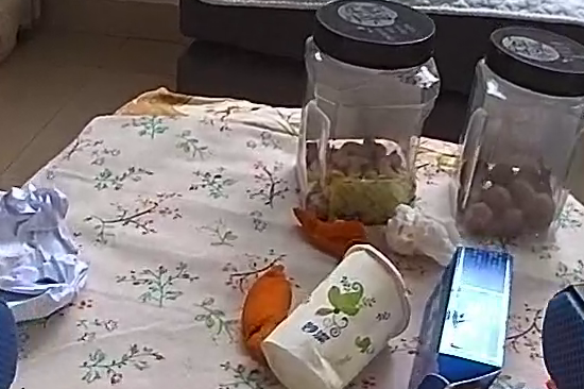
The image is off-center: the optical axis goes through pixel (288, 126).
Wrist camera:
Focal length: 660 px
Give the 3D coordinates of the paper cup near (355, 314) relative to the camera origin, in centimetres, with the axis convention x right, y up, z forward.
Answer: (4.3, -11.3, 36.5)
